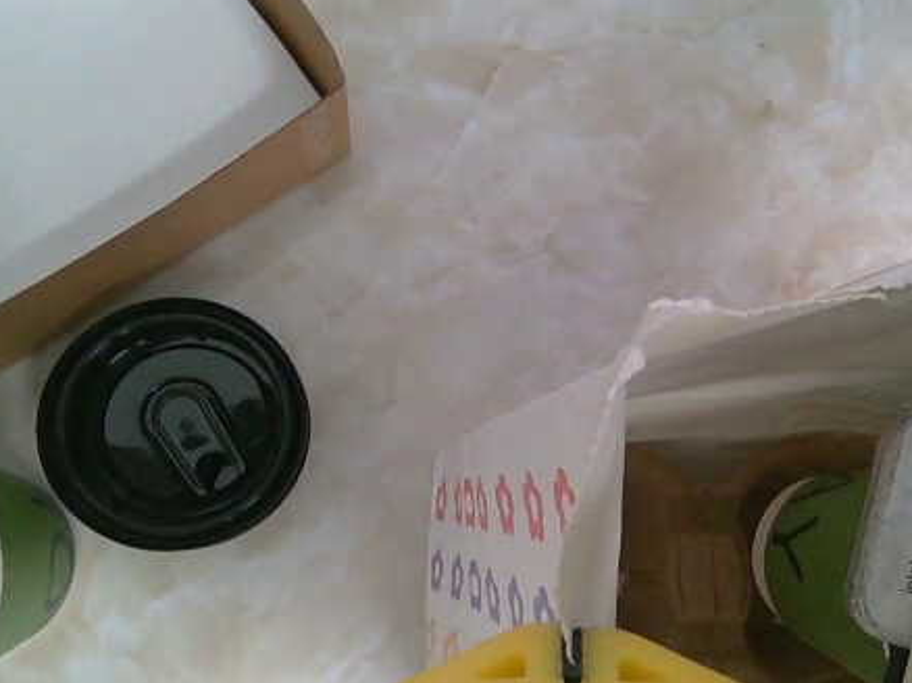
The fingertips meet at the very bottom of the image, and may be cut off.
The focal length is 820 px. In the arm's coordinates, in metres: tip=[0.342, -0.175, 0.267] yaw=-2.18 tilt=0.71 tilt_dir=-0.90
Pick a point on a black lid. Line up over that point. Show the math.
Black lid: pixel (171, 427)
Spot straight below the gripper: (421, 585)
Offset right in the image ≈ -0.097 m
Offset up in the image ≈ 0.058 m
Image right, in the arm's axes = (cos(yaw), sin(yaw)) = (cos(-2.18), sin(-2.18)) = (-0.572, -0.820)
Image up, in the arm's axes = (-sin(yaw), cos(yaw)) = (0.820, -0.572)
Move = offset right × image right + offset up × image up = -0.097 × (-0.572, -0.820) + 0.058 × (0.820, -0.572) = (0.103, 0.046) m
New position = tip + move = (0.342, -0.175) + (0.103, 0.046) = (0.445, -0.129) m
Distance to move = √(0.103² + 0.046²) = 0.113 m
Lined up before moving (within 0.02 m)? 0.113 ≥ 0.02, so no
